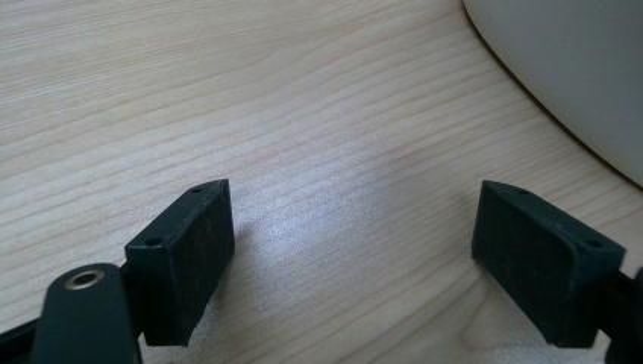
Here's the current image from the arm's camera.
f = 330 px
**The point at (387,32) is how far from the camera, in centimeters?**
Its depth is about 15.2cm.

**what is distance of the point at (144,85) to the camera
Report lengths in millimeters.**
It's roughly 135mm from the lens.

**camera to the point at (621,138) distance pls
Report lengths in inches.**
Roughly 4.3in from the viewpoint.

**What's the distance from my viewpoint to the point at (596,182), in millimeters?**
Depth: 115mm.

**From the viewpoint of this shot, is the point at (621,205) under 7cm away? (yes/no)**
No.

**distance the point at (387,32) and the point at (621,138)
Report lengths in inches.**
About 3.9in apart.

